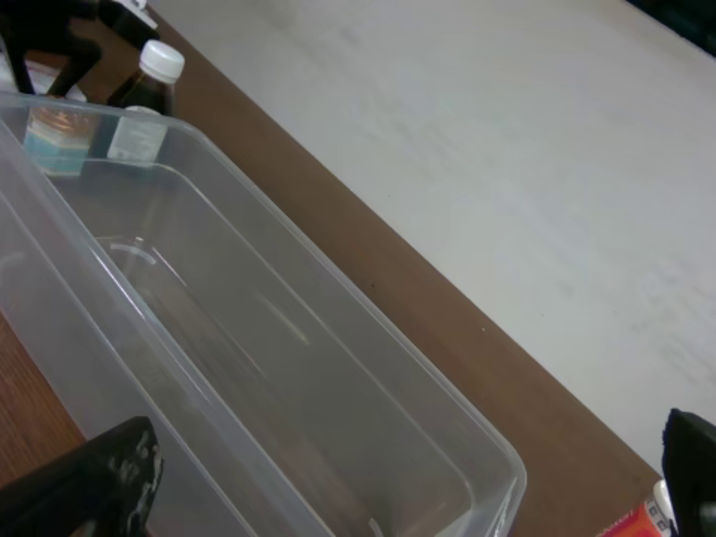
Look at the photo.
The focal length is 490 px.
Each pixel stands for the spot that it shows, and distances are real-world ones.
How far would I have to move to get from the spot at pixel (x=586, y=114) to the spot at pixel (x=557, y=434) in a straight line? Approximately 368 millimeters.
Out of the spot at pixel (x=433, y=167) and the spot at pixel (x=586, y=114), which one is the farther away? The spot at pixel (x=433, y=167).
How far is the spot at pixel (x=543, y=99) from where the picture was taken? Approximately 571 millimeters.
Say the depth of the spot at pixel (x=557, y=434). Approximately 503 millimeters.
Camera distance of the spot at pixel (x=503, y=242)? Approximately 621 millimeters.
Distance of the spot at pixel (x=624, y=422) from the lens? Approximately 574 millimeters.
